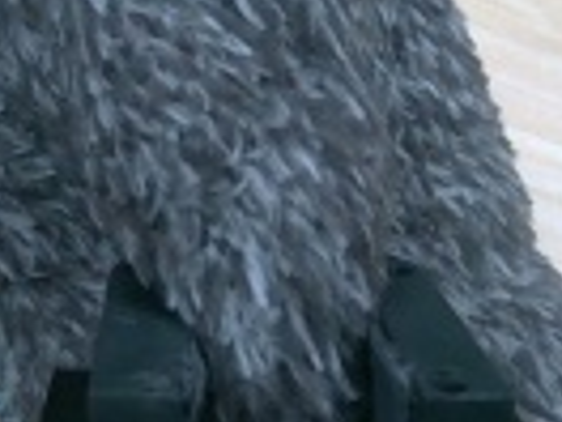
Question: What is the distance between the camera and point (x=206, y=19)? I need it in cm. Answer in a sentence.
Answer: The depth is 8.6 cm.

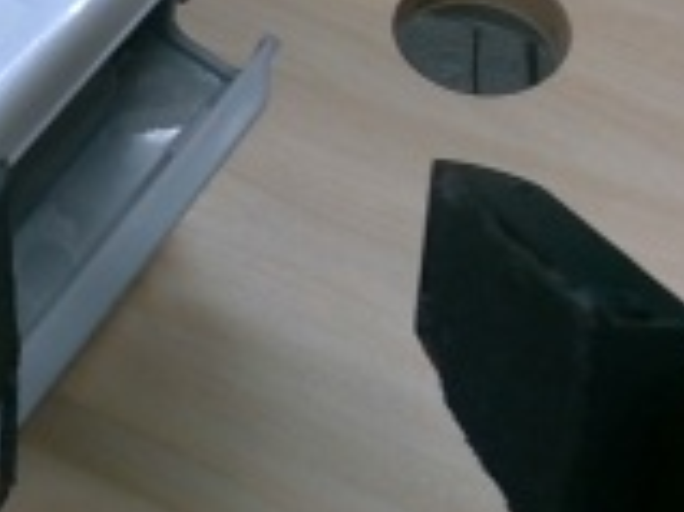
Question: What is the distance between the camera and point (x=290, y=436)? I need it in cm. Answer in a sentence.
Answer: The depth is 22.5 cm.

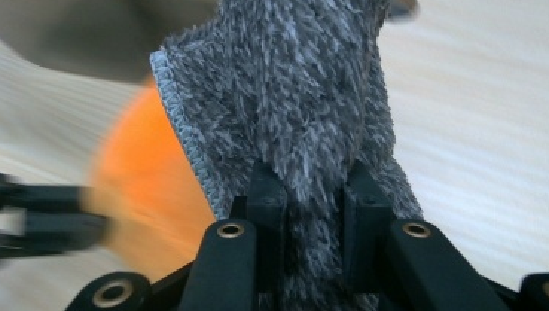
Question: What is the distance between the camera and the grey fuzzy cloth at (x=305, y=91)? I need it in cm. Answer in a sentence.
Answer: The depth is 8.2 cm.

